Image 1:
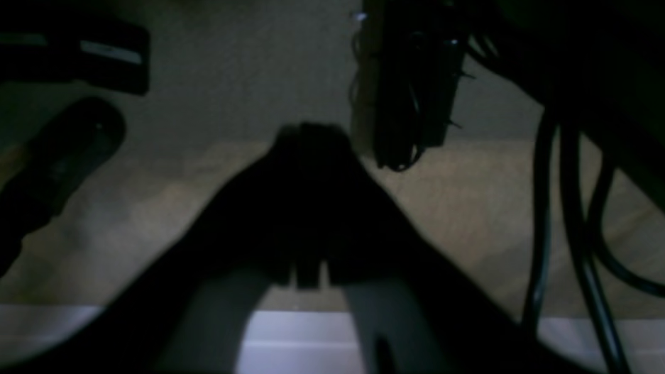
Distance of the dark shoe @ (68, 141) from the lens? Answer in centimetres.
64.6 centimeters
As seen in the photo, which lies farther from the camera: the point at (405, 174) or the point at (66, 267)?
the point at (66, 267)
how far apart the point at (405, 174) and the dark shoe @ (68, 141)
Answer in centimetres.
63.9 centimeters
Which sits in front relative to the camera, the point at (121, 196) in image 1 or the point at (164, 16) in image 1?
the point at (164, 16) in image 1
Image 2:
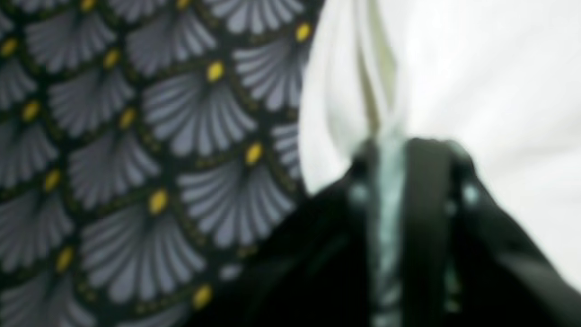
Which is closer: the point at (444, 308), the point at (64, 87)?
the point at (444, 308)
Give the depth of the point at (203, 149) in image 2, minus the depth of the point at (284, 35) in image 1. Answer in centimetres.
-46.1 centimeters
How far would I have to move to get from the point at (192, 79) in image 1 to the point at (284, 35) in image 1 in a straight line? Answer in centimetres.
17.9 centimeters
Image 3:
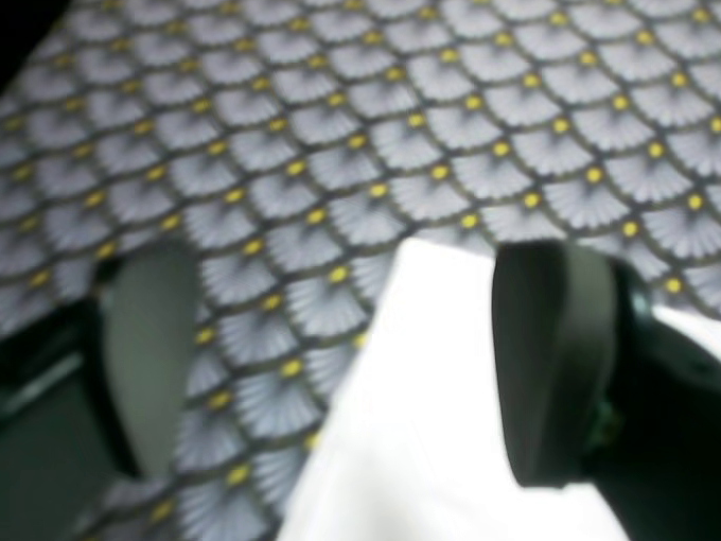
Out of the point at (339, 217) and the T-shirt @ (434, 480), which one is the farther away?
the point at (339, 217)
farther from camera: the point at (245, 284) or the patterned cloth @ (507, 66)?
the patterned cloth @ (507, 66)
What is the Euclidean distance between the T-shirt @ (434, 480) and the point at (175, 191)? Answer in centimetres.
16.5 centimeters
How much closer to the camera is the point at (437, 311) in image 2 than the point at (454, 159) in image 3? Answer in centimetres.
16.1 centimeters
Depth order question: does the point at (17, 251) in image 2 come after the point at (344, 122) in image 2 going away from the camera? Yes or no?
yes
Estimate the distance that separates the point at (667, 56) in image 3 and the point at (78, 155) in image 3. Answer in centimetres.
27.8 centimeters
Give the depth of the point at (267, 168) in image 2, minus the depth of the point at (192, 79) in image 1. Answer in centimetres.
-50.8 centimeters
